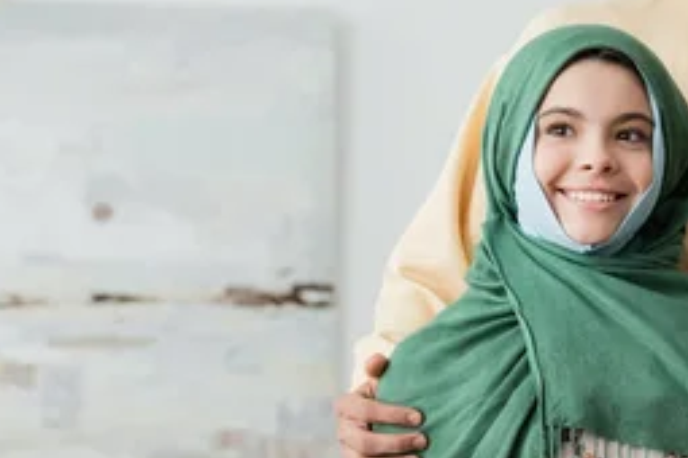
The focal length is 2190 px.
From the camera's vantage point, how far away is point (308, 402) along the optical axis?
4.28 metres

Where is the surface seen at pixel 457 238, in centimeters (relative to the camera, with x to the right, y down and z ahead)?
(11, 1, 210)

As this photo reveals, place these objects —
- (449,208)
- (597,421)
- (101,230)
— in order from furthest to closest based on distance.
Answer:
(101,230)
(449,208)
(597,421)

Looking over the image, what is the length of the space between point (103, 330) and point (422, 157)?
2.34ft

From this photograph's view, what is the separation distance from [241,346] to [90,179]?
437 millimetres

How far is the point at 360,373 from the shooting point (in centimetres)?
202

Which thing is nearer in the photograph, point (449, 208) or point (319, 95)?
point (449, 208)

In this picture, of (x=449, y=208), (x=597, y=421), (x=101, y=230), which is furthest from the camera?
(x=101, y=230)

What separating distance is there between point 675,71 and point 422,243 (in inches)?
11.8

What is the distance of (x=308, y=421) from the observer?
14.1 feet

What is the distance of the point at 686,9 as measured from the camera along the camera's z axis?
2.18 m

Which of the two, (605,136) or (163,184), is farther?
(163,184)

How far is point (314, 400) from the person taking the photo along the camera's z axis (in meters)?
4.29

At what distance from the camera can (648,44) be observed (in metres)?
2.16

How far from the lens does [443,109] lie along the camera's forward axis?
4349 mm

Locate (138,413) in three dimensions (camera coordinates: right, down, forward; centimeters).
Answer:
(-40, 36, 424)

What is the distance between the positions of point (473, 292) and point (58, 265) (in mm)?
2412

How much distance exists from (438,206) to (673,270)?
32 centimetres

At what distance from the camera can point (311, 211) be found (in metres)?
4.31

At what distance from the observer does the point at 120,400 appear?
13.9ft

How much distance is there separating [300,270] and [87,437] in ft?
1.72

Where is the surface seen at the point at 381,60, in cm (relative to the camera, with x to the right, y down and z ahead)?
(7, -33, 435)

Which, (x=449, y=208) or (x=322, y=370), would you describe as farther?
(x=322, y=370)
